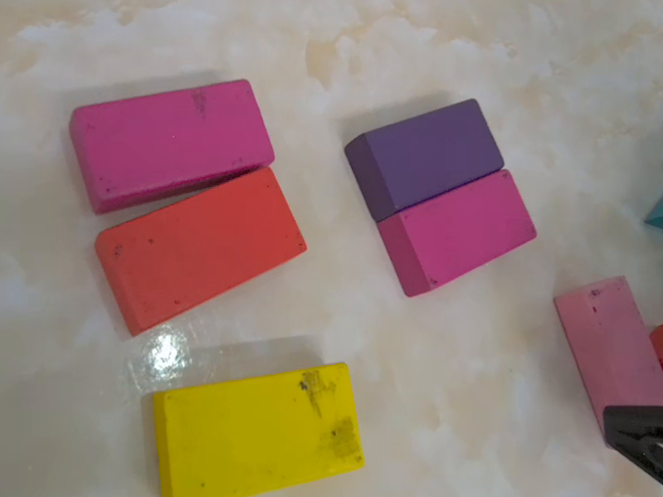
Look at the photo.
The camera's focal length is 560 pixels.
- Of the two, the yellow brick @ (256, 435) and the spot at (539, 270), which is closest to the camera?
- The yellow brick @ (256, 435).
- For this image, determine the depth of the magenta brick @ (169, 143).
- Approx. 16.7 centimeters.
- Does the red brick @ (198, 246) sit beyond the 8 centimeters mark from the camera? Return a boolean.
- True
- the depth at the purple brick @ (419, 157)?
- Approx. 21.4 centimeters.
